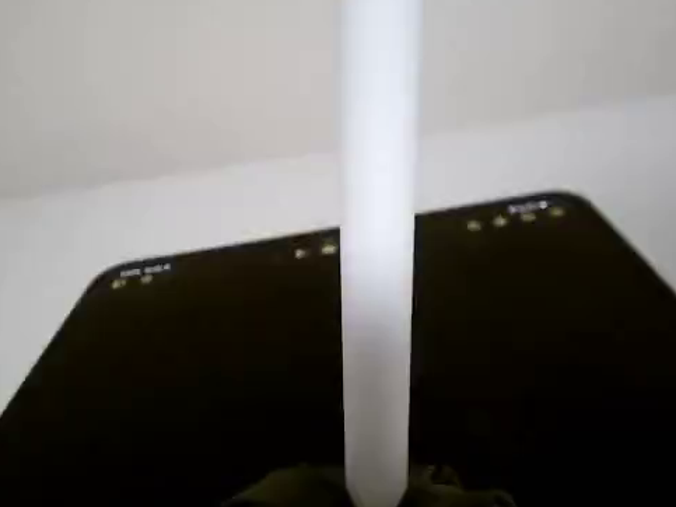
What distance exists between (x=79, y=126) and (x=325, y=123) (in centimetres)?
16.7

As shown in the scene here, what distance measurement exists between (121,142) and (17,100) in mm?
70

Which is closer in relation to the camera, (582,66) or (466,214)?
(466,214)

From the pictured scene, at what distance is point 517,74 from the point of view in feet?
1.05

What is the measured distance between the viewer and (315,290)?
0.18 metres

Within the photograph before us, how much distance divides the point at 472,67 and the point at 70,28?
0.816ft

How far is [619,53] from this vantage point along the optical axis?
316mm

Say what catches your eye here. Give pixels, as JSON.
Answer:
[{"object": "ipad", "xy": [164, 392]}, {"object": "apple pencil", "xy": [378, 195]}]

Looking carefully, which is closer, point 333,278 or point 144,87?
point 333,278

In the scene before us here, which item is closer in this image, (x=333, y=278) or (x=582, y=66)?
(x=333, y=278)

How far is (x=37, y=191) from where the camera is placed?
1.125 ft

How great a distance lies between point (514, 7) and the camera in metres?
0.30

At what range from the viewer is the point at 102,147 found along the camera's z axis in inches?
12.92

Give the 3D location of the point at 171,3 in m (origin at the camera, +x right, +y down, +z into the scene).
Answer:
(-0.099, -0.147, 0.290)

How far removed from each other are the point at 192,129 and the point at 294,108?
0.230 ft

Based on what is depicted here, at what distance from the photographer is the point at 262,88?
1.021ft

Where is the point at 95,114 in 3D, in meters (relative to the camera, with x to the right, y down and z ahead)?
(-0.161, -0.093, 0.318)

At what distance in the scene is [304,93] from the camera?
31.2 centimetres
